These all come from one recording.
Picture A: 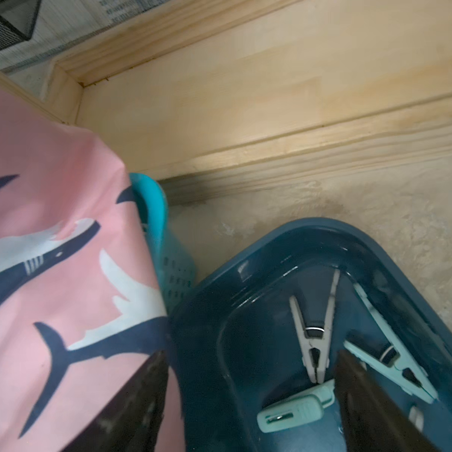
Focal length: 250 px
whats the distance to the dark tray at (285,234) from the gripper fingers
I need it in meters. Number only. 0.092
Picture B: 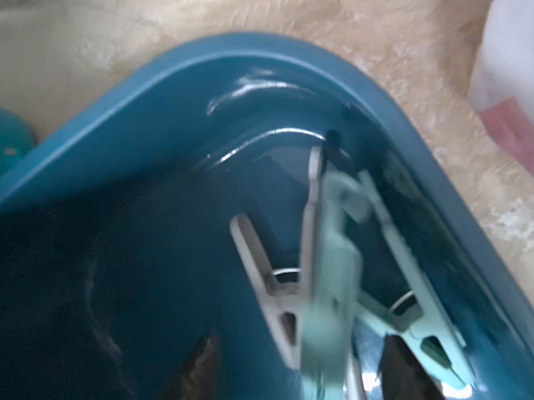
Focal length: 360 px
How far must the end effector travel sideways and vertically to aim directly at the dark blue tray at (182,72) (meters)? left: 0.031 and up: 0.065
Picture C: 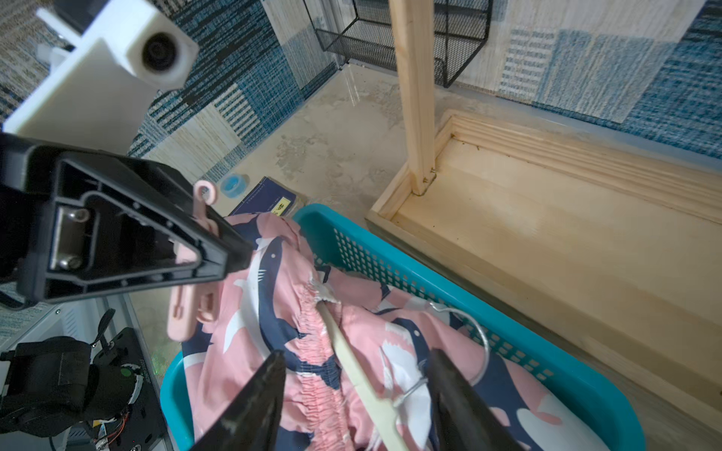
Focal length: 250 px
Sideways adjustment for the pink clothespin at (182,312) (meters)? left: 0.095
